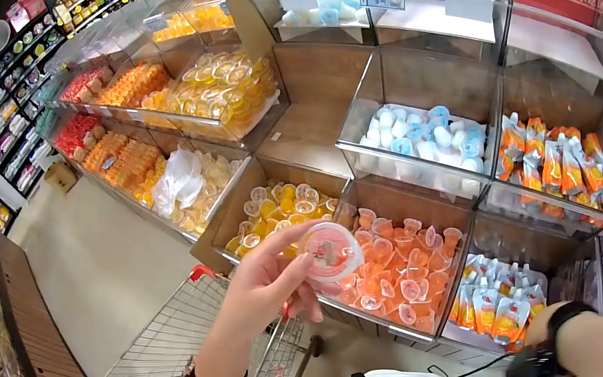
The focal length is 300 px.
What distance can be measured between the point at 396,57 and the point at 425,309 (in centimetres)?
67.8

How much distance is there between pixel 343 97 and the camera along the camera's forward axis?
2.742 feet

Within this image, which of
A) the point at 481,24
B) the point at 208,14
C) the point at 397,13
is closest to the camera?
the point at 481,24

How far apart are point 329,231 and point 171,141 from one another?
3.675 feet

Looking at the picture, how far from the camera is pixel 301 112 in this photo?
90.7 cm

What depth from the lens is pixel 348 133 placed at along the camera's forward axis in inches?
27.31

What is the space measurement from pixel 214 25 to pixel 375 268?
84.1cm

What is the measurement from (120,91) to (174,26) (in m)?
0.393

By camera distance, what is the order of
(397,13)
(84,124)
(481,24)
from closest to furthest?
(481,24)
(397,13)
(84,124)

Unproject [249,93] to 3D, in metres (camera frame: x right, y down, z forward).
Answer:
(-0.151, -0.269, 0.803)

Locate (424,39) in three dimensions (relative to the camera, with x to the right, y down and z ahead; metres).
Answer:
(0.340, -0.419, 0.706)

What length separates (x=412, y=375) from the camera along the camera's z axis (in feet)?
1.289

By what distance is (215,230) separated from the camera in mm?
781

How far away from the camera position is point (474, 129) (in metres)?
0.593

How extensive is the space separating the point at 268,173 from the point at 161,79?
666 millimetres

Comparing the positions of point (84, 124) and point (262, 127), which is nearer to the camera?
point (262, 127)

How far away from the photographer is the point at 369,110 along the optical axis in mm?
706

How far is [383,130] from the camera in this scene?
662mm

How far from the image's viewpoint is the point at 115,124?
143.9cm

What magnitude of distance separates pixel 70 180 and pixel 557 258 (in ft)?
12.341

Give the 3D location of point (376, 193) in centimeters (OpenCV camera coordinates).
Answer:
(21.2, 1.3, 82.9)

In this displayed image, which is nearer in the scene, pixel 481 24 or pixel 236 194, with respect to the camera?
pixel 481 24

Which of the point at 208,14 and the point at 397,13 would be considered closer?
the point at 397,13
